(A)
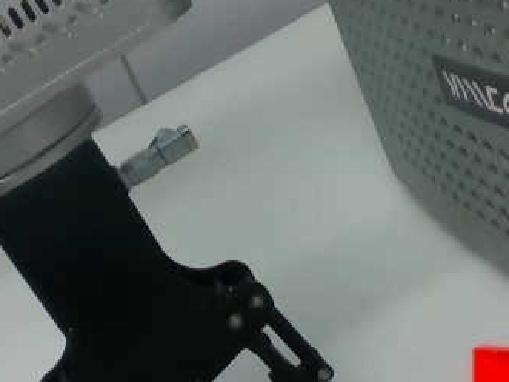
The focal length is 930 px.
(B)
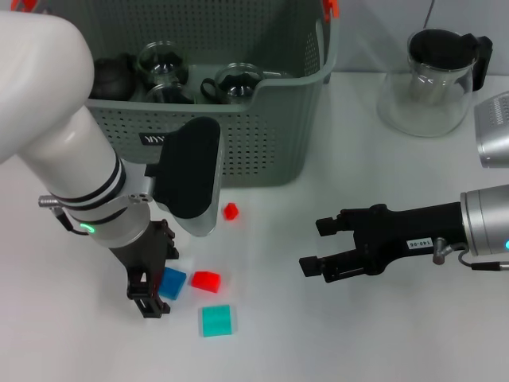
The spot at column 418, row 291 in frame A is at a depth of 42.3 cm.
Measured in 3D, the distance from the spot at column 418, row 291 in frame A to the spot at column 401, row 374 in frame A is 5.1 cm.
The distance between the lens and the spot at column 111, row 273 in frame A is 29.1 cm.
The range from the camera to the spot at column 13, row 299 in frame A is 56.1 cm.
